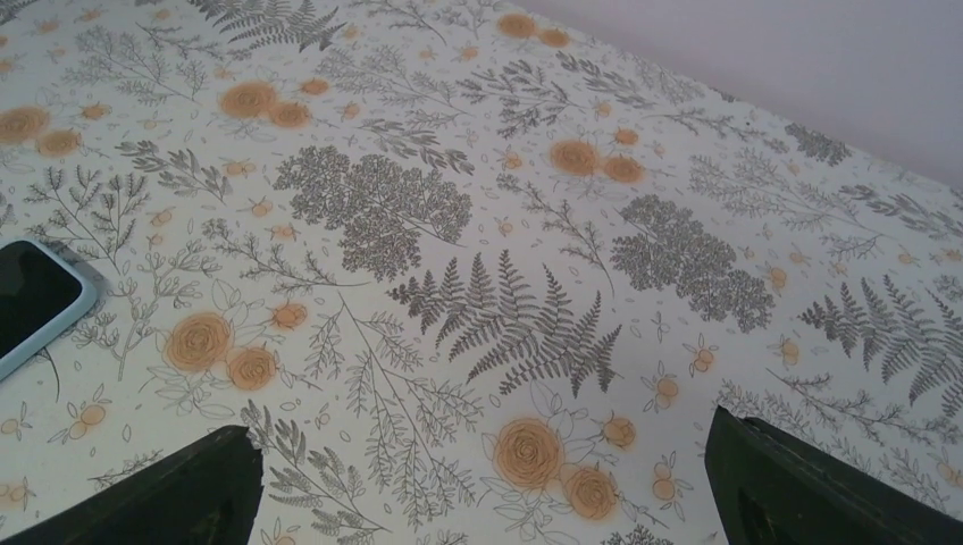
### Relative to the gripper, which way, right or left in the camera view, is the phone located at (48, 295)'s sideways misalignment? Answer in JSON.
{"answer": "left"}

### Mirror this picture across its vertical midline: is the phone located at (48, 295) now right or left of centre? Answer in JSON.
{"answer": "right"}

